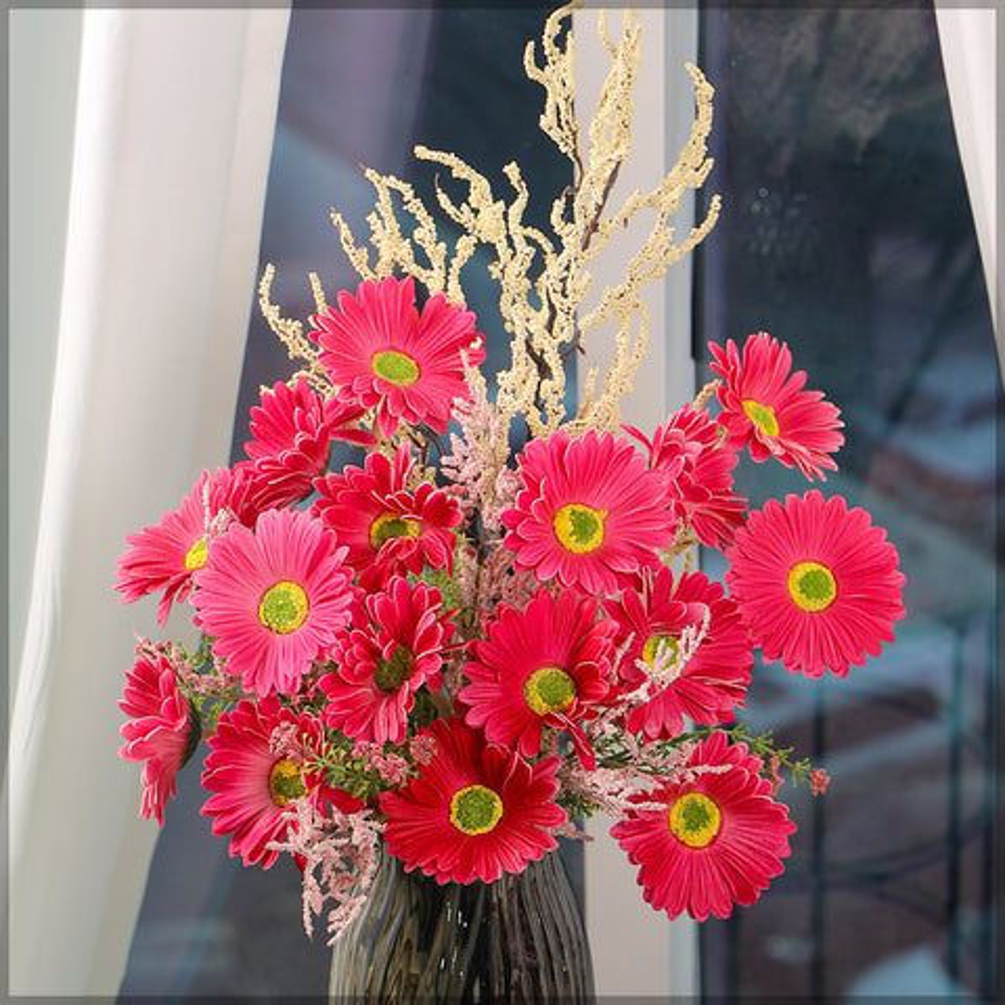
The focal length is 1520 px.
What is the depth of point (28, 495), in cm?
116.7
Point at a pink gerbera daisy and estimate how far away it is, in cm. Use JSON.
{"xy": [708, 834], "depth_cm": 84.0}
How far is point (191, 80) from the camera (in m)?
1.200
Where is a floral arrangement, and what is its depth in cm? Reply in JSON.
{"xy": [505, 562], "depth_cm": 84.5}
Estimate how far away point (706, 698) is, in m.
0.813
